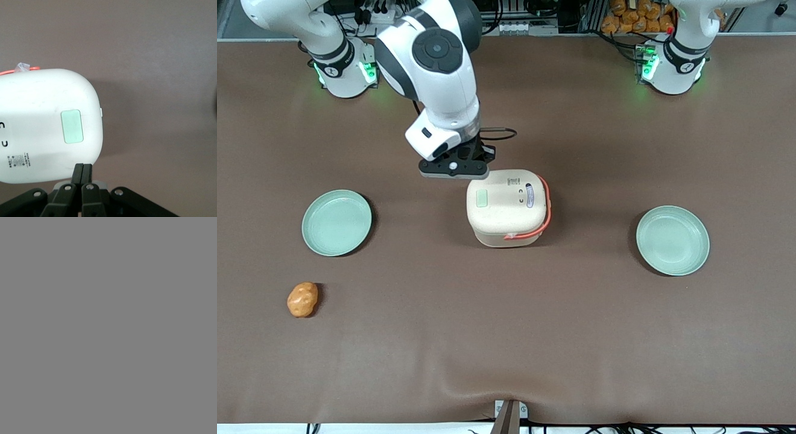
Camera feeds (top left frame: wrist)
So how far away from us is the cooker @ (36, 124) in this picture? Tell me briefly.
Answer: Close to 23.2 cm.
Along the viewing direction, how far away is the button @ (72, 126)? Tell me briefly.
Answer: Roughly 23.3 cm from the viewpoint.
4.1 cm of clearance, enough for the button @ (72, 126)? Yes or no?
Answer: yes
